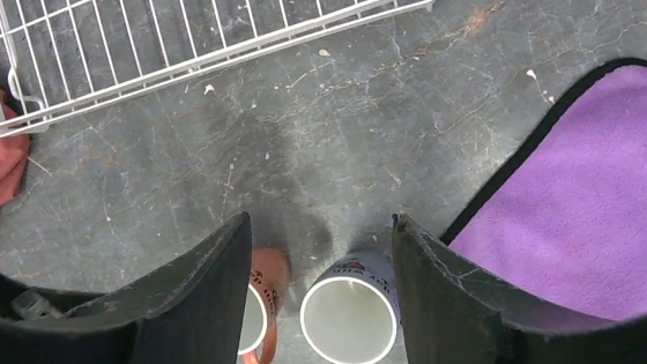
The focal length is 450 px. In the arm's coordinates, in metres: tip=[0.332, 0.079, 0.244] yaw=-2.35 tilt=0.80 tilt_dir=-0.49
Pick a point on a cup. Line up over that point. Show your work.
Cup: pixel (268, 277)
Going straight down, the gripper lands at: (400, 162)
Gap right in the image ≈ -0.095 m
Gap up in the image ≈ -0.088 m
Image right, in the arm's axes = (cos(yaw), sin(yaw)) = (cos(-2.35), sin(-2.35)) = (-0.703, -0.711)
Image up, in the arm's axes = (-sin(yaw), cos(yaw)) = (0.711, -0.703)
Move = gap right × image right + gap up × image up = -0.095 × (-0.703, -0.711) + (-0.088) × (0.711, -0.703) = (0.004, 0.129) m
Target = tip + move = (0.332, 0.079) + (0.004, 0.129) = (0.336, 0.208) m
Distance to move = √(0.004² + 0.129²) = 0.129 m
Lined up already (within 0.02 m)? 0.129 ≥ 0.02, so no
